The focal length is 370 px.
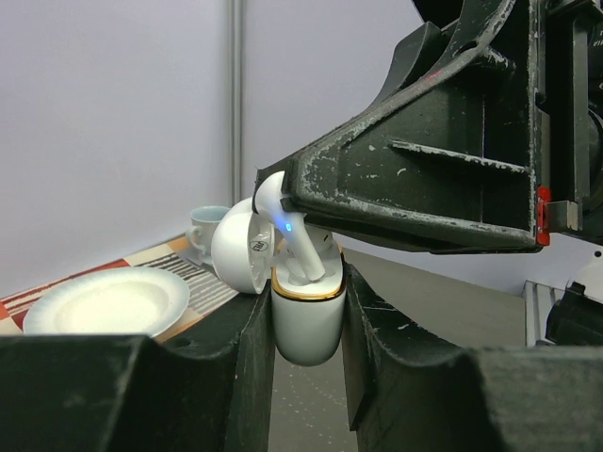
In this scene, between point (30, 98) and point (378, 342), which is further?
point (30, 98)

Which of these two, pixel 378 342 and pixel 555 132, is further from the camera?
pixel 555 132

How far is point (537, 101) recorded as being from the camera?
124 mm

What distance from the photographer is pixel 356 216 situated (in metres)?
0.100

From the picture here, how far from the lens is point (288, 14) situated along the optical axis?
80.2cm

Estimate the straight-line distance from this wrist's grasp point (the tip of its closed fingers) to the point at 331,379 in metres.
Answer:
0.364

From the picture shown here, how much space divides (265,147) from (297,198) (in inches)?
34.36

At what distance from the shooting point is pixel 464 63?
116 millimetres

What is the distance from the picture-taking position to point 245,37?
868 millimetres

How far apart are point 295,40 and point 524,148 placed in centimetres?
80.0

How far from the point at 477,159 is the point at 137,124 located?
735 mm

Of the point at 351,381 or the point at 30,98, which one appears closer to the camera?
the point at 351,381

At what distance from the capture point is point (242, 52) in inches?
34.75

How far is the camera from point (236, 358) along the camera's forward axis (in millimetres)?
66

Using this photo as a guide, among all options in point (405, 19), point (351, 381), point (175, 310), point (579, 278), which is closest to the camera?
point (351, 381)

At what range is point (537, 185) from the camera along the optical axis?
0.388 ft

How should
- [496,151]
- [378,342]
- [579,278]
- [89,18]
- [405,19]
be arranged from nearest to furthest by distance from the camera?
[378,342], [496,151], [579,278], [89,18], [405,19]

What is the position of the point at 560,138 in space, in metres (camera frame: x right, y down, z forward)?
(0.088, -0.030, 0.126)

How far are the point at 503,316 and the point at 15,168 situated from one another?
815mm

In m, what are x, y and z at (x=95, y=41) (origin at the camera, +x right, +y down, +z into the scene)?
(-0.354, -0.311, 0.612)

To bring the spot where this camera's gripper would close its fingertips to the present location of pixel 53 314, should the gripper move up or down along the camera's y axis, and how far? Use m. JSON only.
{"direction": "down", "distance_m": 0.101}

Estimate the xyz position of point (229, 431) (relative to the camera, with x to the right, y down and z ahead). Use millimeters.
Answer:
(-13, 36, 64)

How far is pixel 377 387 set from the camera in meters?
0.067

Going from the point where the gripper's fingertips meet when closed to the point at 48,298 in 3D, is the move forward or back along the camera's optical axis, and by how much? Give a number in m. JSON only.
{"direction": "forward", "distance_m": 0.367}

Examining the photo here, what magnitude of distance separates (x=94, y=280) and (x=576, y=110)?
629 mm

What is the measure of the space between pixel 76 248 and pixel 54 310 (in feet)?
0.625

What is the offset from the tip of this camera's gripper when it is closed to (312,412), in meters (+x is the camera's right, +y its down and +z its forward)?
(0.006, 0.193, 0.268)
